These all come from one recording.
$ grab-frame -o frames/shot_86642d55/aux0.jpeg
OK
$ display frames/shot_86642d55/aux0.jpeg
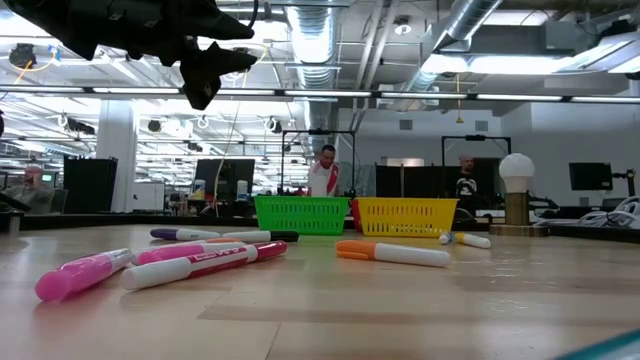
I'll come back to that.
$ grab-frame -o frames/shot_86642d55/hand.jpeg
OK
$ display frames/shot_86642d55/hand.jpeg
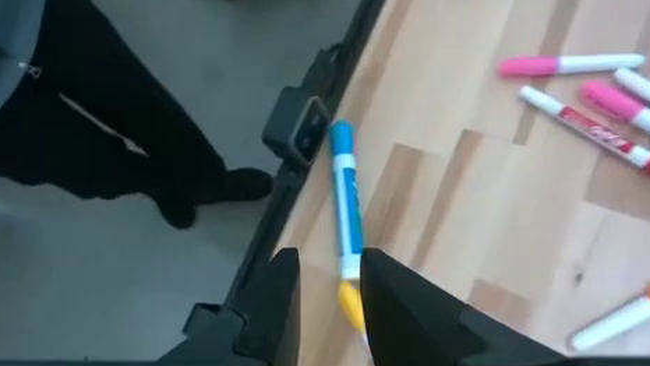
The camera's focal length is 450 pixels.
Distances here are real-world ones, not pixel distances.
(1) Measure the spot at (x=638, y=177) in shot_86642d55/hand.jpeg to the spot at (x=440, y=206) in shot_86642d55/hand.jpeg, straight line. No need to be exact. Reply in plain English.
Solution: About 124 millimeters.
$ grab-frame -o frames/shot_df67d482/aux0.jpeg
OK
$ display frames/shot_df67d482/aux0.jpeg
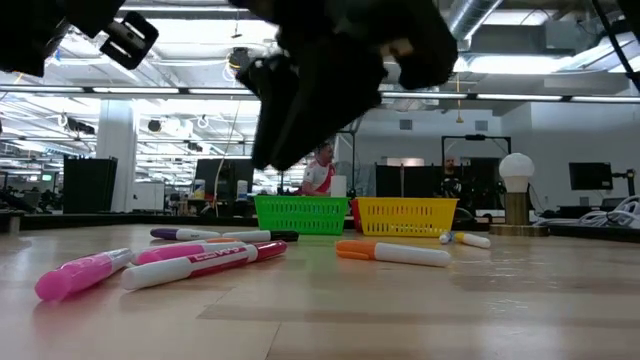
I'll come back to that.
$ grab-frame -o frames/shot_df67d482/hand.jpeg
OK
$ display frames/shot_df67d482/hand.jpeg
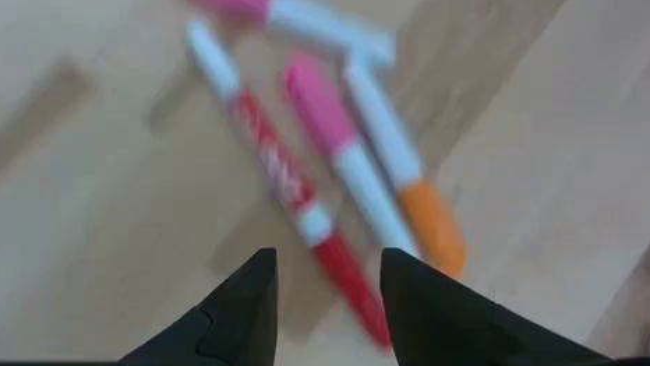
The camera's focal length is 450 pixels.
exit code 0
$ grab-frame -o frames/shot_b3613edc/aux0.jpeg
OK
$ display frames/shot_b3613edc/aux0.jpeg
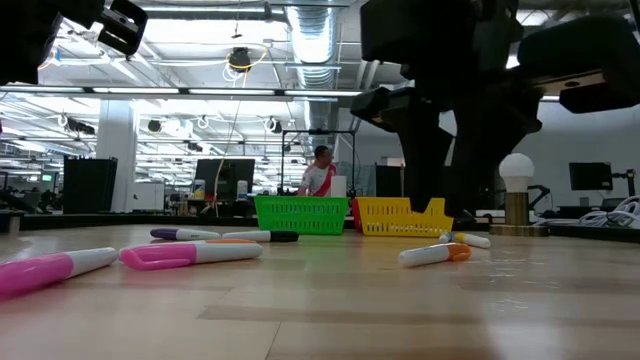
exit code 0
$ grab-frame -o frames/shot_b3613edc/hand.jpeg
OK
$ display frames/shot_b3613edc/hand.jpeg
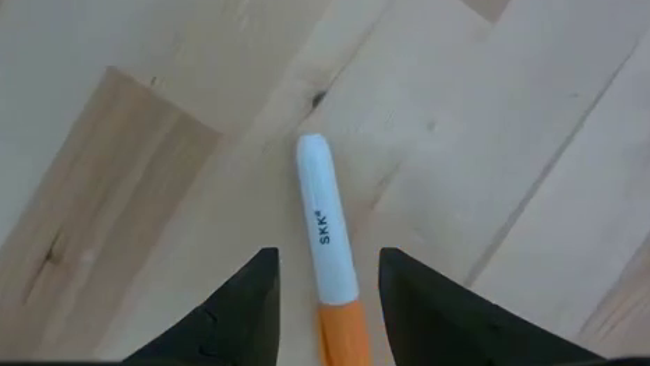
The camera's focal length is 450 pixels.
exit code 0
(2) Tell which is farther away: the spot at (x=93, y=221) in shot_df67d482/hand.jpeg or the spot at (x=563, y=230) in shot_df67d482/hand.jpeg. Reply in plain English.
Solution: The spot at (x=563, y=230) in shot_df67d482/hand.jpeg is farther.
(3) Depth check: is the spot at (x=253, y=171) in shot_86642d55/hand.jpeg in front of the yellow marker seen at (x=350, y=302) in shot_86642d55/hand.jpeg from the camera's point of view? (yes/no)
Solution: no
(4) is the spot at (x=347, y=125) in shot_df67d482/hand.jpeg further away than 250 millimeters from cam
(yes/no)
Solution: no
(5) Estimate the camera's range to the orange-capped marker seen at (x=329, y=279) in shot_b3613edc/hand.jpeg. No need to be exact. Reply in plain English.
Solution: That's 138 millimeters.
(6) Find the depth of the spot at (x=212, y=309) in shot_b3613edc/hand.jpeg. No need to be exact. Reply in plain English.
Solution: Depth: 72 millimeters.
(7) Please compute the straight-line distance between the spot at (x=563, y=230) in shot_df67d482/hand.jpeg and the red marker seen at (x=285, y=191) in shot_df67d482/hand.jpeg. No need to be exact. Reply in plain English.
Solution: Approximately 112 millimeters.
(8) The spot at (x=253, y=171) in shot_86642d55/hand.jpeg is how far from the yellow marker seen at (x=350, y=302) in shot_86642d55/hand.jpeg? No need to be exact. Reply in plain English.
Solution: It's about 1042 millimeters.
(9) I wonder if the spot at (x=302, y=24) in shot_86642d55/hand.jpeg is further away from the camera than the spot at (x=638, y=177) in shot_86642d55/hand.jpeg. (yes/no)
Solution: yes
